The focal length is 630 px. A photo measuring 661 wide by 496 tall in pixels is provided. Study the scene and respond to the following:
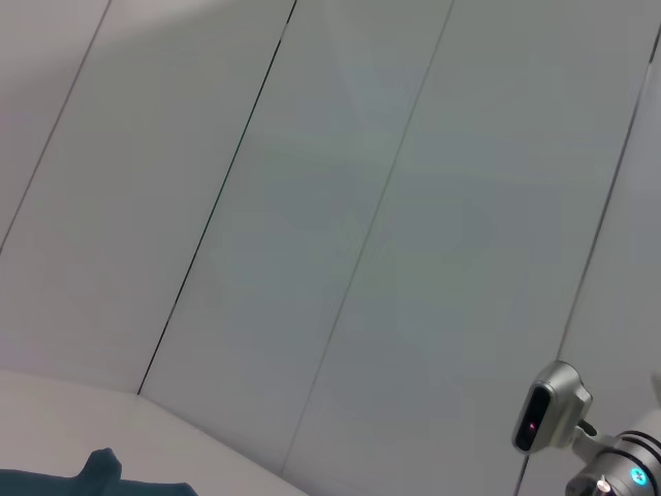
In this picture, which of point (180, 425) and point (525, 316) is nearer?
point (525, 316)

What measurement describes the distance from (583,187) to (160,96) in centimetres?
78.3

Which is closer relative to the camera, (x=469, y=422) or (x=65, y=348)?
(x=469, y=422)

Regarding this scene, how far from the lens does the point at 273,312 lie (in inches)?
47.32

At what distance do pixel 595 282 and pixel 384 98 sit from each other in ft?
1.76

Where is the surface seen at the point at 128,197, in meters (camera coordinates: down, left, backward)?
(-0.105, 0.373, -1.209)

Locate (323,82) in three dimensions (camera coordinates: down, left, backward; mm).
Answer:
(-358, 0, -1321)

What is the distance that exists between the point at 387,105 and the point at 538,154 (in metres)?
0.32

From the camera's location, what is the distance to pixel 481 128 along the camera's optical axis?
1.10 meters

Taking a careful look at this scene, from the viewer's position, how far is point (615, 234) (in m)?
0.93

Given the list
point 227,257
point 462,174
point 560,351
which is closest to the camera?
point 560,351

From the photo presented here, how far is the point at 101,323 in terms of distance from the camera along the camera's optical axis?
1.21m

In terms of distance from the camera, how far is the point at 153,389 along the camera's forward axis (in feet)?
4.22

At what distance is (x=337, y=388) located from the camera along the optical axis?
1081 mm

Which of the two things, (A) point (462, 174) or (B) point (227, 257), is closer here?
(A) point (462, 174)

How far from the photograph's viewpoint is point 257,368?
1.18 m

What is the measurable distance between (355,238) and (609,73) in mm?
494

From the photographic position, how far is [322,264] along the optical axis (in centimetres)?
117.9

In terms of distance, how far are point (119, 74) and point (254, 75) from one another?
0.33 meters

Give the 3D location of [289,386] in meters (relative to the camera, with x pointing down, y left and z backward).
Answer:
(0.241, 0.061, -1.132)

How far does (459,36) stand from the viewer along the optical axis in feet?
3.88

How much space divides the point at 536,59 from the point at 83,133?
79.8 centimetres

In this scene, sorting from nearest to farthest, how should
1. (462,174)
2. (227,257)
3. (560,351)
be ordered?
(560,351) → (462,174) → (227,257)
